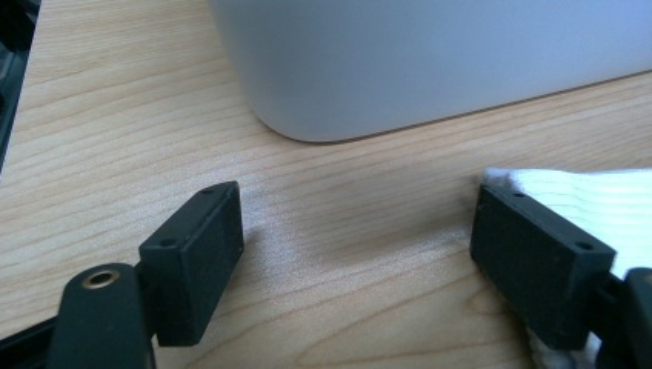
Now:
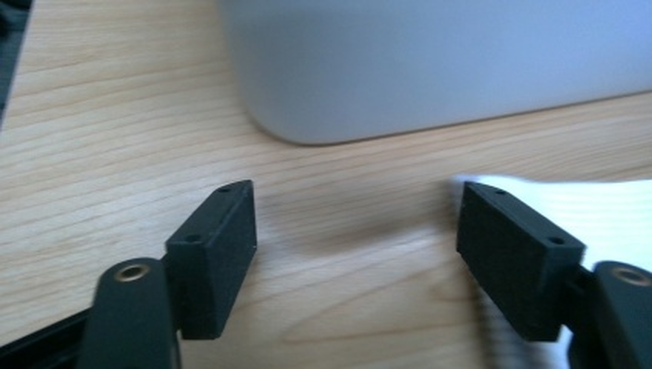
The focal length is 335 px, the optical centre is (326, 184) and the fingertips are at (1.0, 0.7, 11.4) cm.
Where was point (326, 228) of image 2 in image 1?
[342, 235]
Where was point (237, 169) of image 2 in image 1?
[244, 174]
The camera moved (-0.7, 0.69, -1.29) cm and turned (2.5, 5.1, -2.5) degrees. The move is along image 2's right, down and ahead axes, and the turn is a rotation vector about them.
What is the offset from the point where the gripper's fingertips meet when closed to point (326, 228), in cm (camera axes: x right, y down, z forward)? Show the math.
Same point in image 1: (342, 235)
Lens distortion: small
Corrected for the turn = (342, 235) rotated by (-2.5, -5.1, 2.5) degrees = (310, 250)
Shift in y = 250 - 228 = 22 px
Pixels from centre = 250 - 184 = 66 px
Depth = (focal length * move down - pixels from centre * move ahead) / shift = (335 * 0.69 - 66 * (-1.29)) / 22 = (231.15 - (-85.14)) / 22 = 316.29 / 22 = 14.4 cm
Right of the camera = (x - centre x) * depth / focal length = (326 - 326) * 14.4 / 335 = 0.0 cm
Down from the camera = (y - centre y) * depth / focal length = (228 - 184) * 14.4 / 335 = 1.9 cm
Offset = (right, down, depth) - fingertips = (0.0, 1.9, 14.4) - (1.0, 0.7, 11.4) = (-1.0, 1.2, 3.0) cm
Between the fingers? no
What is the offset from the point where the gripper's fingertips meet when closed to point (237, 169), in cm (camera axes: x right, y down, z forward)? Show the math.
Same point in image 1: (244, 174)
Lens distortion: small
Corrected for the turn = (244, 174) rotated by (-2.5, -5.1, 2.5) degrees = (212, 184)
Shift in x = 212 - 237 = -25 px
Pixels from centre = 212 - 326 = -114 px
Depth = (focal length * move right - pixels from centre * move ahead) / shift = (335 * (-0.7) - (-114) * (-1.29)) / (-25) = (-234.5 - 147.06) / (-25) = -381.56 / (-25) = 15.3 cm
Right of the camera = (x - centre x) * depth / focal length = (237 - 326) * 15.3 / 335 = -4.1 cm
Down from the camera = (y - centre y) * depth / focal length = (169 - 184) * 15.3 / 335 = -0.7 cm
Offset = (right, down, depth) - fingertips = (-4.1, -0.7, 15.3) - (1.0, 0.7, 11.4) = (-5.1, -1.4, 3.9) cm
Between the fingers? no
